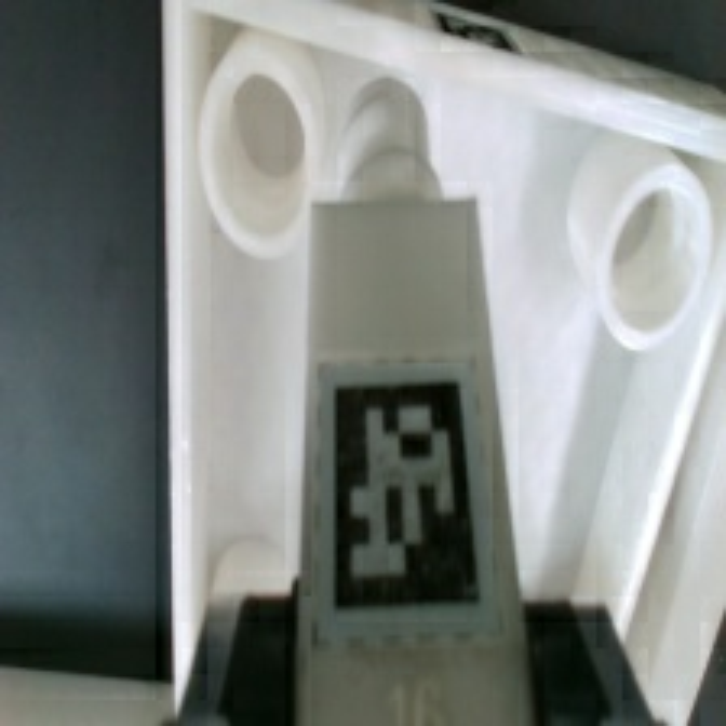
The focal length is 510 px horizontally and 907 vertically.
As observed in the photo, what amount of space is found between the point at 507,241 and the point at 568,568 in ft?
0.29

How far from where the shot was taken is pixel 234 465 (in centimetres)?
19.8

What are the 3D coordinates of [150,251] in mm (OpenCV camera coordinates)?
(-75, -21, 178)

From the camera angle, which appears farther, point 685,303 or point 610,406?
point 610,406

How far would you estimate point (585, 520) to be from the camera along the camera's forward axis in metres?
0.21

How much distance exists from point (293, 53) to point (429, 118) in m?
0.04

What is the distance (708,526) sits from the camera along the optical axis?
0.591 feet

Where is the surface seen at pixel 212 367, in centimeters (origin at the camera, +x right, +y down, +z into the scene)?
(-5.7, 0.2, 18.6)

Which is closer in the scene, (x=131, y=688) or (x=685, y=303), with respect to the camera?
(x=685, y=303)

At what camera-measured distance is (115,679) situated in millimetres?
234

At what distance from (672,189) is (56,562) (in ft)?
0.80

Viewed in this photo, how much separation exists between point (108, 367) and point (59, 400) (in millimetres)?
21

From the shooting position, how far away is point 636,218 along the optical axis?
0.551ft

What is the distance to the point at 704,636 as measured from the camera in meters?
0.19

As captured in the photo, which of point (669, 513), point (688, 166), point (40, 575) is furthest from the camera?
point (40, 575)

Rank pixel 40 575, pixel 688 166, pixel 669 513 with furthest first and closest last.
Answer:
pixel 40 575 → pixel 669 513 → pixel 688 166

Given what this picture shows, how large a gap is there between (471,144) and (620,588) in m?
0.11

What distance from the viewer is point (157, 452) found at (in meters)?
0.20

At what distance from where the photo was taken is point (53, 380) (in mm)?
191

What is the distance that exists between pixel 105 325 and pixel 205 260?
4.4cm

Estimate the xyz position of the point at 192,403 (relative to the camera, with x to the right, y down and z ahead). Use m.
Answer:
(-0.062, 0.009, 0.180)

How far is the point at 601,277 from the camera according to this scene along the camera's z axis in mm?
158

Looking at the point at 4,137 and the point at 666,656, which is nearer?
the point at 4,137
